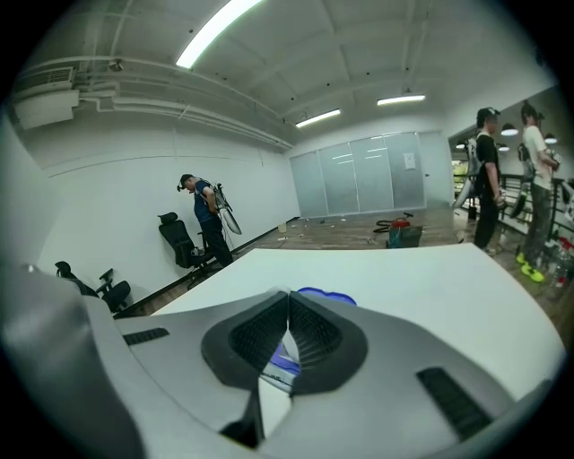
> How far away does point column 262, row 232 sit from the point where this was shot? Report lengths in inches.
141.3 inches.
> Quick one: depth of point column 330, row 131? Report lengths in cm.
376.1 centimeters.
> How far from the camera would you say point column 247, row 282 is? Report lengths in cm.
37.8 centimeters.
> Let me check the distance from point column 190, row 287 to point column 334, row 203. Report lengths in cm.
440.4 centimeters.
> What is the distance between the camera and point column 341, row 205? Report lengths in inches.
169.7 inches.
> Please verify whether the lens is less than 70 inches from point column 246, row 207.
No.
